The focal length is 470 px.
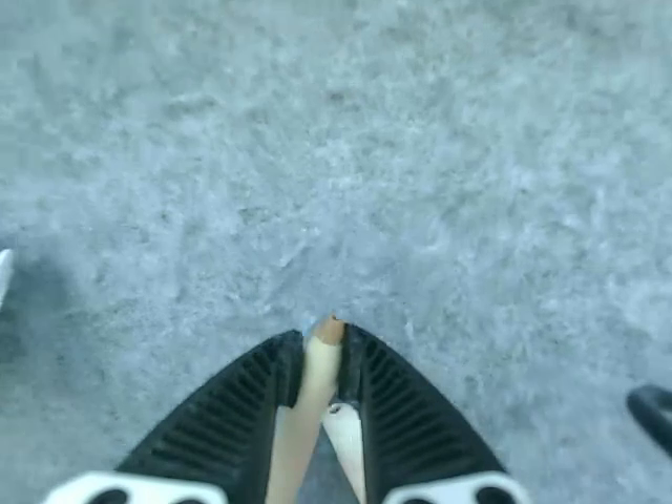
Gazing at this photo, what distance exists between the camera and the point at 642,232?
0.126 metres

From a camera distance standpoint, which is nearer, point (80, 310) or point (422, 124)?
point (422, 124)

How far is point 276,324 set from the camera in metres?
0.145

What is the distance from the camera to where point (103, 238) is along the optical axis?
14.1 centimetres

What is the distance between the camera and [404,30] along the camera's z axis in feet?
0.376

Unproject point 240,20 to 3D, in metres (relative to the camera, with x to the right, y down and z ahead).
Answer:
(-0.026, -0.057, 0.118)

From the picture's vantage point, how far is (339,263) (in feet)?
0.446

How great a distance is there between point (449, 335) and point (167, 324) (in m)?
0.087

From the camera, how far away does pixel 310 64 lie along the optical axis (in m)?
0.119

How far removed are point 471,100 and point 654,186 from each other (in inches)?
2.05

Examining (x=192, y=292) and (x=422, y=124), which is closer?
(x=422, y=124)

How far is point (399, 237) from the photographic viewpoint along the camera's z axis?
0.132 metres

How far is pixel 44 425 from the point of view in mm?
168

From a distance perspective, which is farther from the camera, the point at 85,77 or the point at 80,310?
the point at 80,310

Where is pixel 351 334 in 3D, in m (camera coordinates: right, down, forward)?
(0.001, 0.021, 0.121)

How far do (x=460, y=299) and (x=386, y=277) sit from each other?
22 mm

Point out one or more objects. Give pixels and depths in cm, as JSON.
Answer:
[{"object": "cream pen", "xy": [314, 389], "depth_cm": 12.0}]

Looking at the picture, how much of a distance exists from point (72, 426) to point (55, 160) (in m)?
0.094
